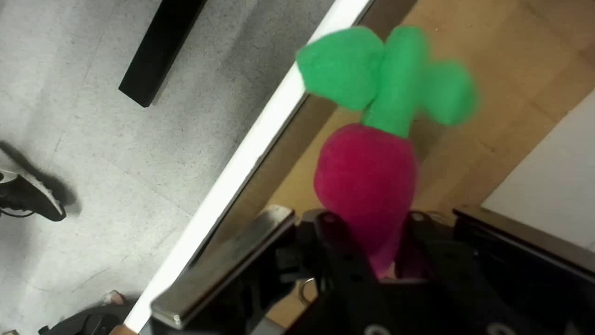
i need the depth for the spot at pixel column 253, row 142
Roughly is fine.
18cm.

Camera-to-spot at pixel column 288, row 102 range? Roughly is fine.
17cm.

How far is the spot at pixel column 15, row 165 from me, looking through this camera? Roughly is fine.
83cm.

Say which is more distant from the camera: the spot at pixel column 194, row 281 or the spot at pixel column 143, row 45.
The spot at pixel column 143, row 45.

